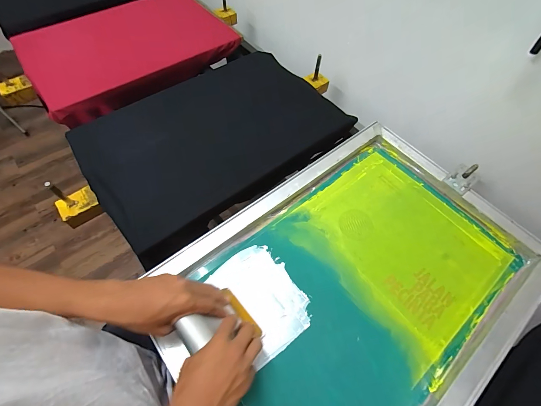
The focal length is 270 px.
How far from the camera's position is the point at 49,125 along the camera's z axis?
1.782 meters

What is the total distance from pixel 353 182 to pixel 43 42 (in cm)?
108.3

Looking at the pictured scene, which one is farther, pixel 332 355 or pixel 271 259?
pixel 271 259

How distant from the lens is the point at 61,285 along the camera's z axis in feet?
1.081

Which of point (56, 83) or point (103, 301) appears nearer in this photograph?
point (103, 301)

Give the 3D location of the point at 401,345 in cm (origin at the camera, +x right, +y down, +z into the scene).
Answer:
(21.9, 23.8, 44.8)

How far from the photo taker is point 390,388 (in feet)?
1.357

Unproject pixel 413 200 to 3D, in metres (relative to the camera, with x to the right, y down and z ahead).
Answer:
(0.319, -0.005, 0.599)

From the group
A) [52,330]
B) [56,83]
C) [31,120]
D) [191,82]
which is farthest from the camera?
[31,120]

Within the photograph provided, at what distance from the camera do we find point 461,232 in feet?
1.835

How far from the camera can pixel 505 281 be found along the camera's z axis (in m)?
0.511

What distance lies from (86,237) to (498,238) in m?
1.692

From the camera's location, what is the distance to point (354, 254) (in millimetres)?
527

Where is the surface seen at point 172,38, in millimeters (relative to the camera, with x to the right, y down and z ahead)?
(-357, -601, 979)

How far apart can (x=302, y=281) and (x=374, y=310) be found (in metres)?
0.136

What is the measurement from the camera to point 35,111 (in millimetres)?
1828

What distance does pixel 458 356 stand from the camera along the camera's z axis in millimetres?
442

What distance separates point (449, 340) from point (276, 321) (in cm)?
29.4

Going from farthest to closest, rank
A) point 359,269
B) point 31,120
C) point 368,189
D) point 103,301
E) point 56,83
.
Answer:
point 31,120 → point 56,83 → point 368,189 → point 359,269 → point 103,301

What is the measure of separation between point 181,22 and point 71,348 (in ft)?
3.579

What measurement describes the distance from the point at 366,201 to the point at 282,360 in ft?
1.173

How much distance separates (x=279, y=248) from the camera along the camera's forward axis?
52.4cm

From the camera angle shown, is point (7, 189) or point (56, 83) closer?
point (56, 83)
